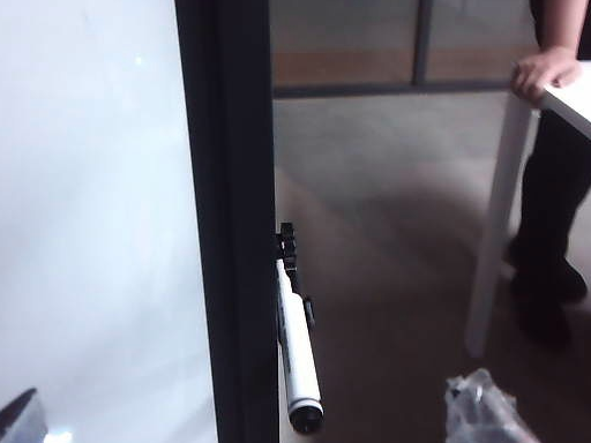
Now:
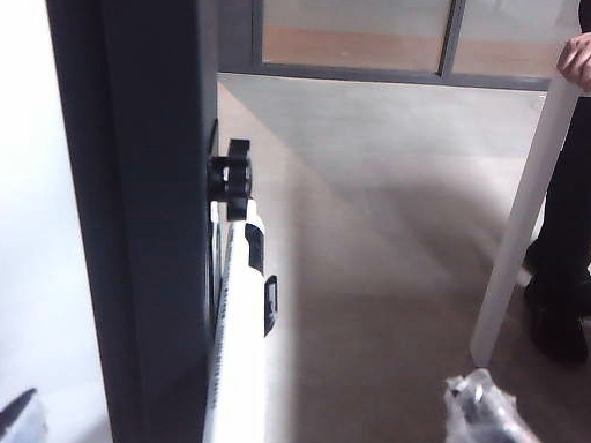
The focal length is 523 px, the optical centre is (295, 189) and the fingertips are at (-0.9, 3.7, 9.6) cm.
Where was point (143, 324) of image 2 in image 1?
[242, 333]
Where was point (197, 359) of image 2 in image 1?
[273, 352]
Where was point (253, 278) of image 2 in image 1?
[296, 299]
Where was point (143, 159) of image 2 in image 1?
[245, 245]
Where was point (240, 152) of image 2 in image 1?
[288, 232]
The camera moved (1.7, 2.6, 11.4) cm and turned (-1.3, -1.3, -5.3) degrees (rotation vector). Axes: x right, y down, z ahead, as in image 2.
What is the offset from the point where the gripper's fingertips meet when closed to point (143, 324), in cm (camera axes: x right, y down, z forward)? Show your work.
Match in image 1: (242, 333)
Lens distortion: small
With the camera's turn undone = (242, 333) rotated by (1.3, 1.3, 5.3) degrees = (242, 315)
Shift in x = 242 - 143 = 99 px
Pixels from centre = 242 - 295 = -53 px
Depth = (focal length · move right - pixels from centre · move ahead) / shift = (523 · 1.7 - (-53) · 11.4) / 99 = (889.1 - (-604.2)) / 99 = 1493.3 / 99 = 15.1 cm
Right of the camera = (x - centre x) · depth / focal length = (143 - 295) · 15.1 / 523 = -4.4 cm
Down from the camera = (y - centre y) · depth / focal length = (324 - 189) · 15.1 / 523 = 3.9 cm
Offset = (right, down, depth) - fingertips = (-4.4, 3.9, 15.1) - (-0.9, 3.7, 9.6) = (-3.5, 0.2, 5.5) cm
Between the fingers? no
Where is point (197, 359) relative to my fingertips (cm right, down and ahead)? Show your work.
Match in image 1: (273, 352)
Lens distortion: small
With the camera's turn undone = (273, 352) rotated by (1.3, 1.3, 5.3) degrees = (271, 337)
Shift in x = 271 - 197 = 74 px
Pixels from centre = 271 - 295 = -24 px
Depth = (focal length · move right - pixels from centre · move ahead) / shift = (523 · 1.7 - (-24) · 11.4) / 74 = (889.1 - (-273.6)) / 74 = 1162.7 / 74 = 15.7 cm
Right of the camera = (x - centre x) · depth / focal length = (197 - 295) · 15.7 / 523 = -2.9 cm
Down from the camera = (y - centre y) · depth / focal length = (359 - 189) · 15.7 / 523 = 5.1 cm
Offset = (right, down, depth) - fingertips = (-2.9, 5.1, 15.7) - (-0.9, 3.7, 9.6) = (-2.0, 1.4, 6.1) cm
Between the fingers? no
